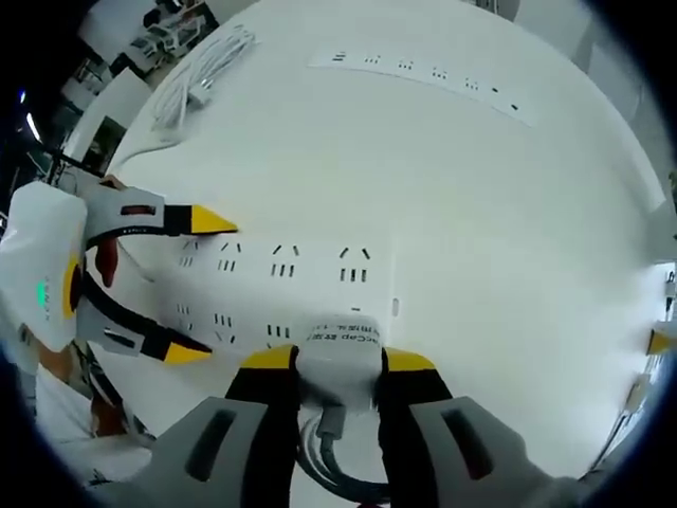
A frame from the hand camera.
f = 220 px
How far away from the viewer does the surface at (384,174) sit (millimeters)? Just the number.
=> 170
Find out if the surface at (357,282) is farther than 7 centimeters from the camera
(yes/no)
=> Yes.
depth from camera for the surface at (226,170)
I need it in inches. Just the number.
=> 7.6
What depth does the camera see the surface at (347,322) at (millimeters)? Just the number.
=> 112
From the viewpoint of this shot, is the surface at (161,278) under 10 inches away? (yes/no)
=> Yes.
